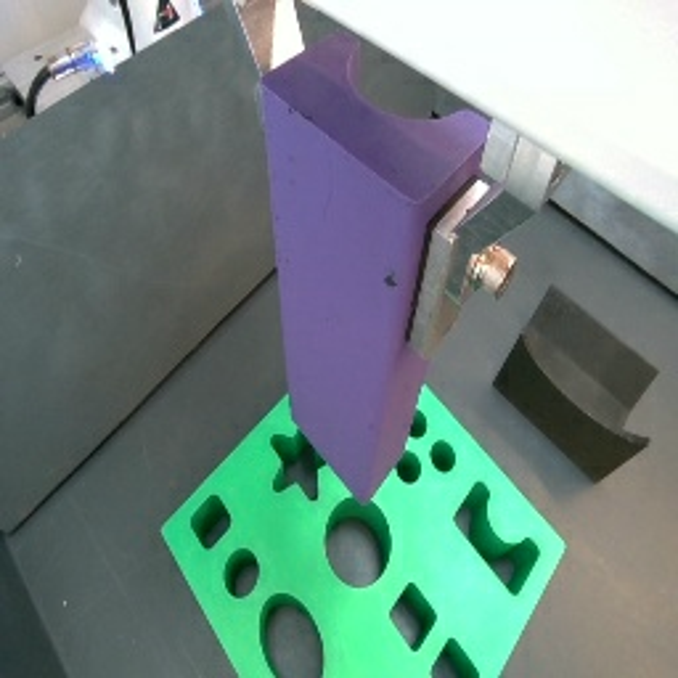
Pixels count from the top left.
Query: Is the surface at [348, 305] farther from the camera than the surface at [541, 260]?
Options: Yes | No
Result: No
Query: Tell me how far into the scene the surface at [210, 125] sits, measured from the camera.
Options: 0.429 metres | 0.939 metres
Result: 0.429 metres
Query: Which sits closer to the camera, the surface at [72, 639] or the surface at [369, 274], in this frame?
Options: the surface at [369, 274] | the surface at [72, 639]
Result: the surface at [369, 274]
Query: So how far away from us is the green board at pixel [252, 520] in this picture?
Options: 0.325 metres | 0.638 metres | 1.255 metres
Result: 0.325 metres
